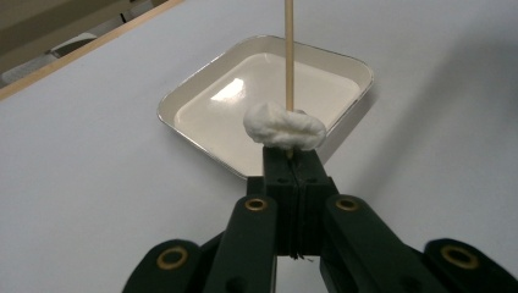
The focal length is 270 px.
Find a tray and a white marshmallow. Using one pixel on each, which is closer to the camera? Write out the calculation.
Tray: at (240, 81), depth: about 27.1 cm
White marshmallow: at (279, 128), depth: about 9.8 cm
Comparison: 9.8 < 27.1
Closer to the camera: white marshmallow
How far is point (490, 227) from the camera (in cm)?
14.7
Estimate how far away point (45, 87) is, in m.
0.336
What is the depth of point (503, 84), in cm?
21.1
